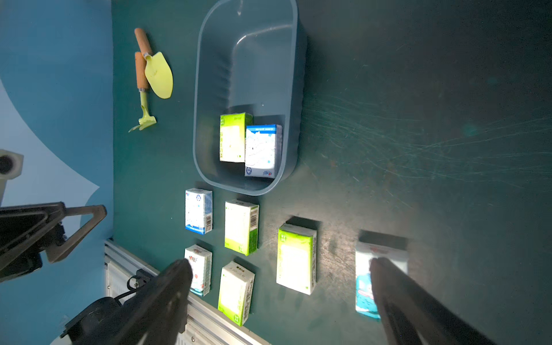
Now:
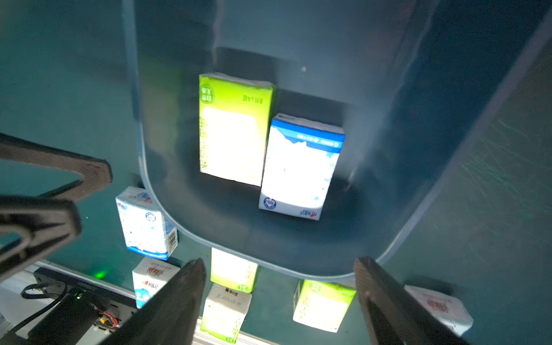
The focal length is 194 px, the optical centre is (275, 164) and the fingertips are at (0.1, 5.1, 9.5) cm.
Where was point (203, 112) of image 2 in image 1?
[221, 129]
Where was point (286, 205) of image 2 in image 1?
[256, 169]
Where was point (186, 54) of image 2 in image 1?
[217, 109]
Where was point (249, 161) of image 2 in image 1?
[238, 148]
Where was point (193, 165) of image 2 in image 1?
[216, 156]
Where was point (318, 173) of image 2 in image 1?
[267, 146]
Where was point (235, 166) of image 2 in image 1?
[233, 153]
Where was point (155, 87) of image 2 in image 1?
[204, 123]
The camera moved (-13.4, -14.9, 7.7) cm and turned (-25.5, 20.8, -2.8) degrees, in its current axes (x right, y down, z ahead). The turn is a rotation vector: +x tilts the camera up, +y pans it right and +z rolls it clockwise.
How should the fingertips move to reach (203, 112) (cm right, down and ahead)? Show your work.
Match in image 1: (221, 129)
Lens distortion: small
Corrected for the turn = (221, 129) rotated by (25.5, -20.8, 2.8) degrees = (109, -6)
Parallax in y = -6 - 112 = -118 px
Pixels from centre = -6 - 164 = -170 px
Depth = (focal length · move down - pixels from centre · move ahead) / parallax = (194 · (-14.9) - (-170) · 7.7) / (-118) = (-2890.6 - (-1309)) / (-118) = -1581.6 / (-118) = 13.4 cm
Right of the camera ≈ -5.0 cm
Down from the camera ≈ -3.4 cm
From the fingertips = (right, down, depth) - fingertips = (-5.0, -3.4, 13.4) - (0.1, 5.1, 9.5) = (-5.1, -8.5, 3.9) cm
Between the fingers? no
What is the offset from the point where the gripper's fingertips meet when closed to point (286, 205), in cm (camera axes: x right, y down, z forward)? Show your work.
Match in image 1: (256, 169)
Lens distortion: small
Corrected for the turn = (256, 169) rotated by (25.5, -20.8, 2.8) degrees = (173, 68)
Parallax in y = 68 - 205 = -137 px
Pixels from centre = 68 - 164 = -96 px
Depth = (focal length · move down - pixels from centre · move ahead) / parallax = (194 · (-14.9) - (-96) · 7.7) / (-137) = (-2890.6 - (-739.2)) / (-137) = -2151.4 / (-137) = 15.7 cm
Right of the camera ≈ 0.9 cm
Down from the camera ≈ 3.1 cm
From the fingertips = (right, down, depth) - fingertips = (0.9, 3.1, 15.7) - (0.1, 5.1, 9.5) = (0.8, -2.0, 6.2) cm
Between the fingers? no
